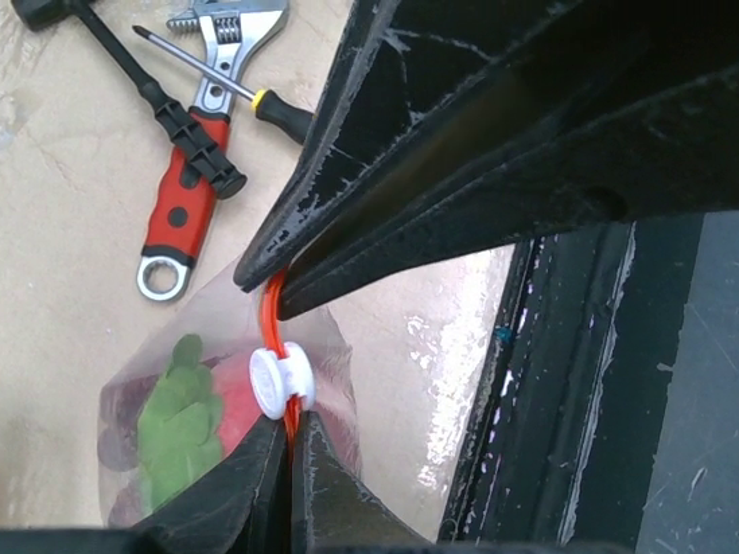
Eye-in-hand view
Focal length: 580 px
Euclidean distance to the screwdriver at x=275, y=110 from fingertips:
293 mm
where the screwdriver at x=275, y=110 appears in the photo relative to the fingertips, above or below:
above
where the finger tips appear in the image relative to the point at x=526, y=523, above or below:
above
